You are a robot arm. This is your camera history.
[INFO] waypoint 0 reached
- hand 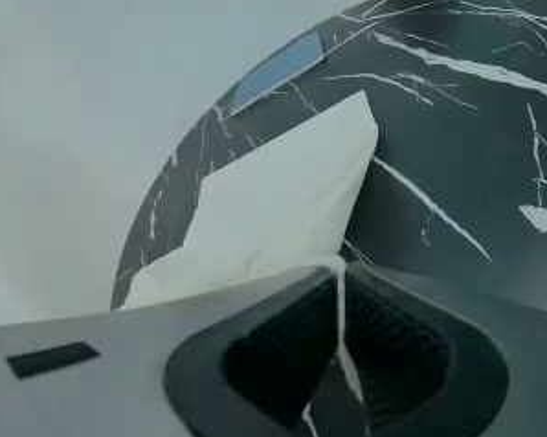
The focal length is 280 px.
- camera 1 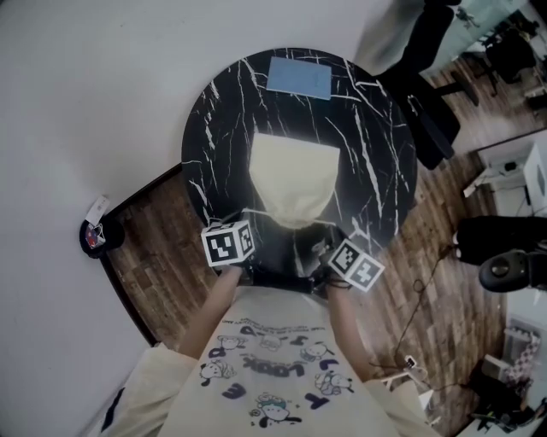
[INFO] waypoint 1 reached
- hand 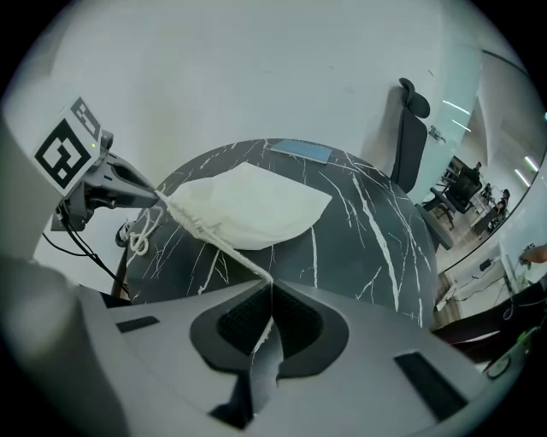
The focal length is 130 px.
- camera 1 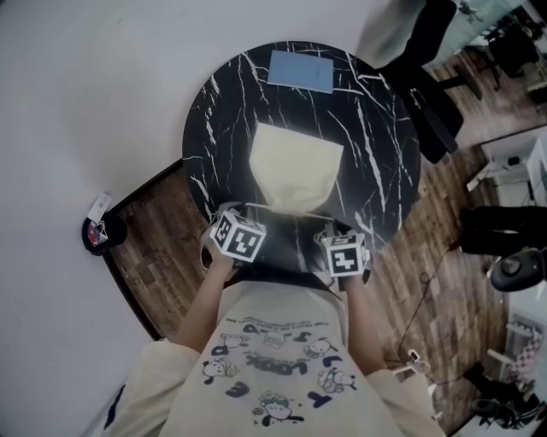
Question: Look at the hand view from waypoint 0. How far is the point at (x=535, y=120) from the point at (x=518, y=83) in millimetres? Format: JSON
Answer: {"estimate_mm": 49}

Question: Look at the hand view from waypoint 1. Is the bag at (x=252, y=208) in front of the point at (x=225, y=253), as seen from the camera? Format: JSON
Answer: {"estimate": false}

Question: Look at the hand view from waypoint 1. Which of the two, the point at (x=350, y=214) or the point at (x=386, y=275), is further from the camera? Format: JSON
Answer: {"estimate": "point at (x=350, y=214)"}

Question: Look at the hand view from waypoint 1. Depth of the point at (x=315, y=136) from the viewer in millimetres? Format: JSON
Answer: {"estimate_mm": 581}

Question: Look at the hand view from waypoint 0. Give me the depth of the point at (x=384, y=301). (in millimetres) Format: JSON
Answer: {"estimate_mm": 87}

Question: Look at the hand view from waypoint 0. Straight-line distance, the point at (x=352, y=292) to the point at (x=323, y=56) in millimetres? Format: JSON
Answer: {"estimate_mm": 434}

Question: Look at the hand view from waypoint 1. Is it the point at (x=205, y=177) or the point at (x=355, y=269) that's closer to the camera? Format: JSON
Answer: {"estimate": "point at (x=355, y=269)"}

